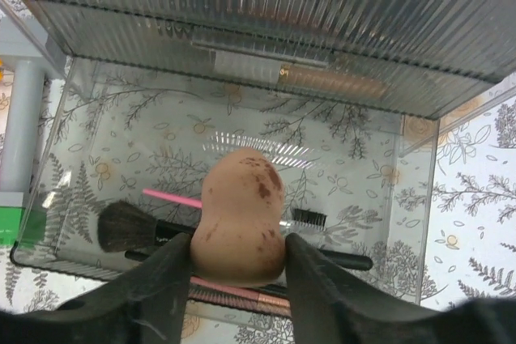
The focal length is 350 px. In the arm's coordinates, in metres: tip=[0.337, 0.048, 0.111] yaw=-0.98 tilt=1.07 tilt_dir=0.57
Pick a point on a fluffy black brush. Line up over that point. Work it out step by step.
Fluffy black brush: pixel (129, 230)
Where the gripper would land: (237, 241)
Offset right in the image ~ -0.069 m
Offset up in the image ~ 0.014 m
Image right, in the arm's axes = (cos(yaw), sin(yaw)) = (cos(-0.98), sin(-0.98)) = (0.557, -0.830)
Image up, in the arm's axes = (-sin(yaw), cos(yaw)) = (0.830, 0.557)
Move = offset right * image right + offset up * image up = -0.069 * (0.557, -0.830) + 0.014 * (0.830, 0.557) = (-0.027, 0.065) m
New position = tip + move = (0.337, 0.048) + (-0.027, 0.065) = (0.310, 0.113) m
Length of the move = sqrt((-0.027)**2 + 0.065**2) = 0.070 m
Lined up before moving (within 0.02 m)? 0.070 >= 0.02, so no
